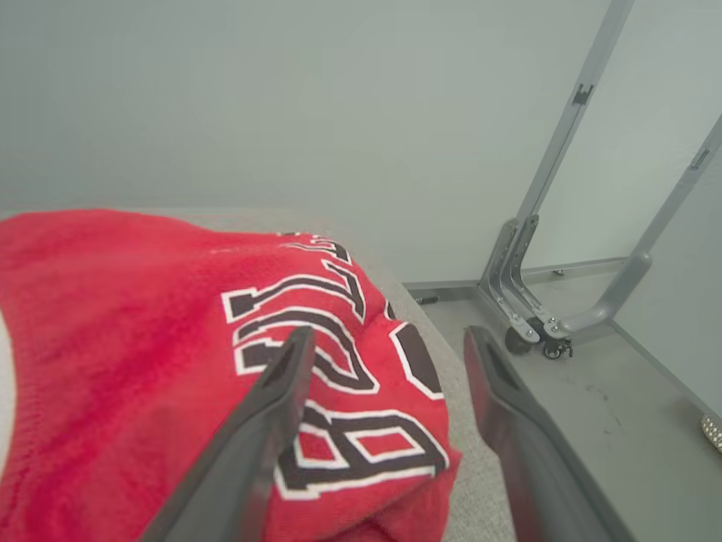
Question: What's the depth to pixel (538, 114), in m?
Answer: Roughly 0.677 m.

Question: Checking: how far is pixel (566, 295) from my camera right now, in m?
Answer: About 0.975 m from the camera.

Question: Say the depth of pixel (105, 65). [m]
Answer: Roughly 0.467 m from the viewpoint.

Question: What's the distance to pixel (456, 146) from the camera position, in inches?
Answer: 26.2 in.

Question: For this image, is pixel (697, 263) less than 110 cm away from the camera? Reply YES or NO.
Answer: YES

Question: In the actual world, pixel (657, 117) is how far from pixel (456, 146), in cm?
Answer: Approximately 47.3 cm.

